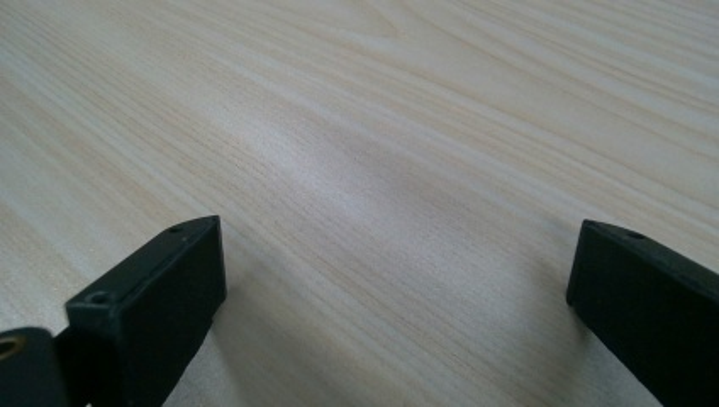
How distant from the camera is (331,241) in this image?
0.11m

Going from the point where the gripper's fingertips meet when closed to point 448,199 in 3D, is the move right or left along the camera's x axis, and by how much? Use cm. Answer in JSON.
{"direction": "right", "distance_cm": 1.9}

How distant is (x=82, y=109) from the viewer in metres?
0.13

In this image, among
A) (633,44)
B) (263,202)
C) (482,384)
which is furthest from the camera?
(633,44)

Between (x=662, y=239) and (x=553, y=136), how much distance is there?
0.04 metres

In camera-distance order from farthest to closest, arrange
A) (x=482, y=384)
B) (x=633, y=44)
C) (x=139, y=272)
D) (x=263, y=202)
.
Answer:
1. (x=633, y=44)
2. (x=263, y=202)
3. (x=482, y=384)
4. (x=139, y=272)

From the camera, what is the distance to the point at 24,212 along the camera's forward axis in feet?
0.36

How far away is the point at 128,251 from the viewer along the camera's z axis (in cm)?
10.5

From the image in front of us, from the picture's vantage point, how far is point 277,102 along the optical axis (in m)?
0.13

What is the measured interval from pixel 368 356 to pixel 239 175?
0.07m

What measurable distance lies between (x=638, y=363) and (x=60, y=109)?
0.18 metres

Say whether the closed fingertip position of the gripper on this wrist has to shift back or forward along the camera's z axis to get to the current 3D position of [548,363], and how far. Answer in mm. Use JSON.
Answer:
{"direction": "back", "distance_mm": 20}

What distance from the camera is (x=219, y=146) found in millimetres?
121

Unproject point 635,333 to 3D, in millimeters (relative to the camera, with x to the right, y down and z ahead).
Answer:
(52, 24, 68)

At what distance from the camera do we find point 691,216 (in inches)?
4.33

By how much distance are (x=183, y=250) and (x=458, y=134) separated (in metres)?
0.09

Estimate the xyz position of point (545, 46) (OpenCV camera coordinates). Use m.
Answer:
(0.073, -0.061, 0.142)

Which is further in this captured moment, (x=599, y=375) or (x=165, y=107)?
(x=165, y=107)

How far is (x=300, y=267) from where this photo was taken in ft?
0.34

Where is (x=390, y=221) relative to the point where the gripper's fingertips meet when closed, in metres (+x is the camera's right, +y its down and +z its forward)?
(0.001, -0.003, -0.003)

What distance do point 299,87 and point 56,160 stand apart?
83 mm

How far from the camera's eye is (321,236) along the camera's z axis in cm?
10.8

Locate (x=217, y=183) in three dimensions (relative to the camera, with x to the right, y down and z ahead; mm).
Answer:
(-44, -6, 115)

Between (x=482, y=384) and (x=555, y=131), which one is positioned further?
(x=555, y=131)

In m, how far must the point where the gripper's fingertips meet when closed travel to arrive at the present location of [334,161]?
0.03

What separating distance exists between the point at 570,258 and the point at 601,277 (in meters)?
0.03

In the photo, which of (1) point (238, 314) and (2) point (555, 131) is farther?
(2) point (555, 131)
